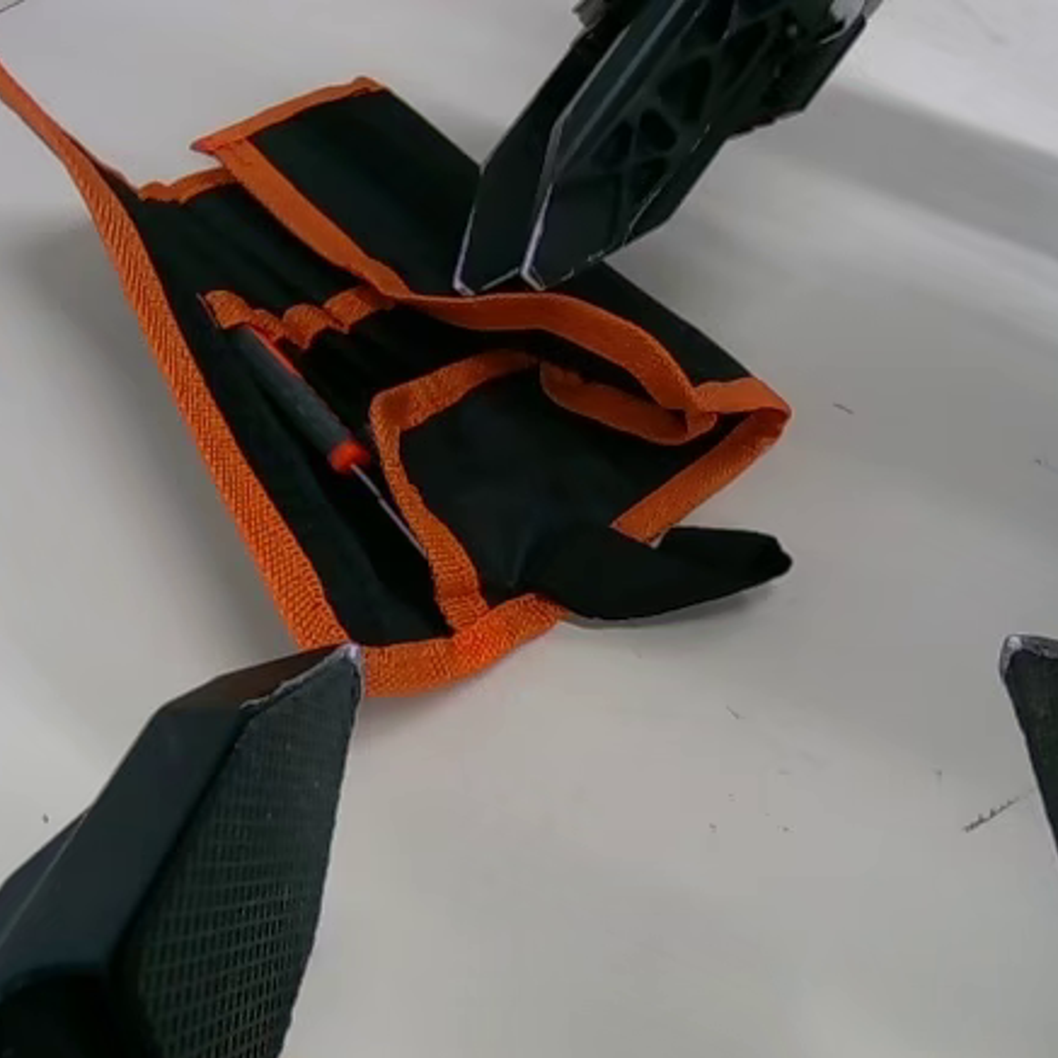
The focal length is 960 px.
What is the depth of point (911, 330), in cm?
28.9
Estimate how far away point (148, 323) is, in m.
0.195
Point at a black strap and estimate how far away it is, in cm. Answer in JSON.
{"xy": [594, 570], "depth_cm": 20.7}
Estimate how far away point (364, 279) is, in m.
0.240
